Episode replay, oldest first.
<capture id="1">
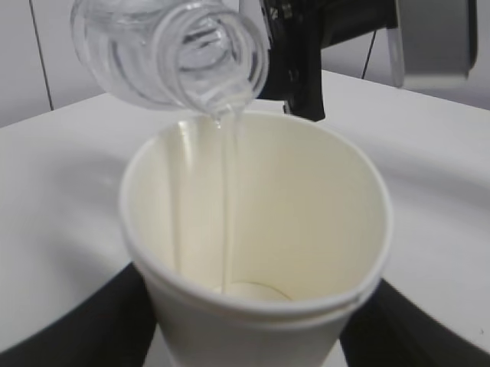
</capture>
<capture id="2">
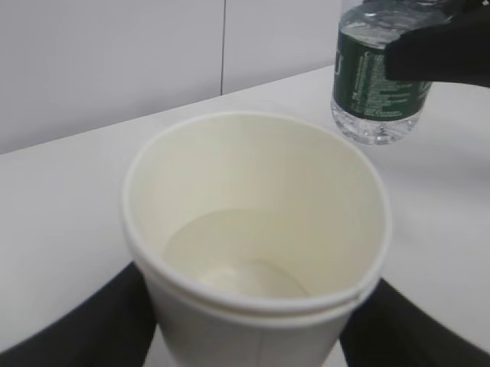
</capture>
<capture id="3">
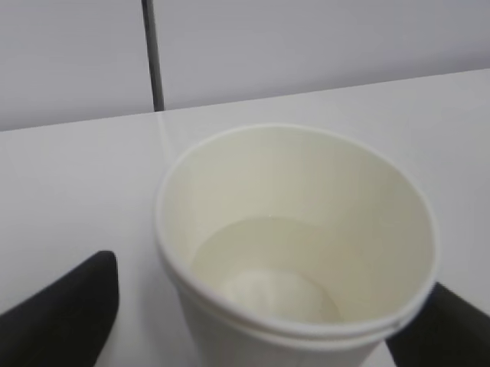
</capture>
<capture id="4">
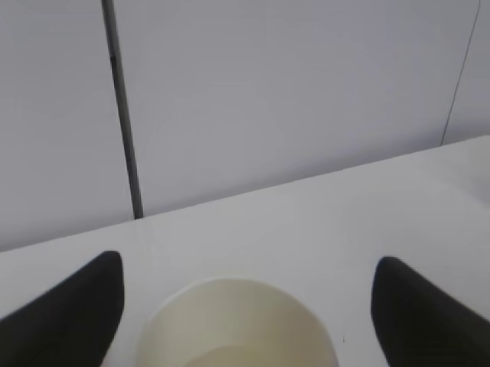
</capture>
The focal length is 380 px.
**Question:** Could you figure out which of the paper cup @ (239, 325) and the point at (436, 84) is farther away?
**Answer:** point at (436, 84)

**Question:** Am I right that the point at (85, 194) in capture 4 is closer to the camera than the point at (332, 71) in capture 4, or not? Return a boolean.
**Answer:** True

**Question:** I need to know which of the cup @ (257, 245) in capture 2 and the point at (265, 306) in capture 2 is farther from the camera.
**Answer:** cup @ (257, 245) in capture 2

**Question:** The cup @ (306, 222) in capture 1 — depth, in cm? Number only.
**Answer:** 13.4

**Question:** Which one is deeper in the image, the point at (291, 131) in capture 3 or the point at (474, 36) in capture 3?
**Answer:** point at (474, 36) in capture 3

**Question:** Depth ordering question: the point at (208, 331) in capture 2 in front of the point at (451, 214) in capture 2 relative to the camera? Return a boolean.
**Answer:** True

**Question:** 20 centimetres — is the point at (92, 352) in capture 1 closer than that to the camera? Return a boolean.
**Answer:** True

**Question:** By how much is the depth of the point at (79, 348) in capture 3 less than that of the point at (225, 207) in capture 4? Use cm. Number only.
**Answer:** 28.2

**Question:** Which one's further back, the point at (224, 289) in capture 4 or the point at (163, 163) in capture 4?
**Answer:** point at (163, 163) in capture 4

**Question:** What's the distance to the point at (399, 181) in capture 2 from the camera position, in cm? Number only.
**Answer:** 32.8

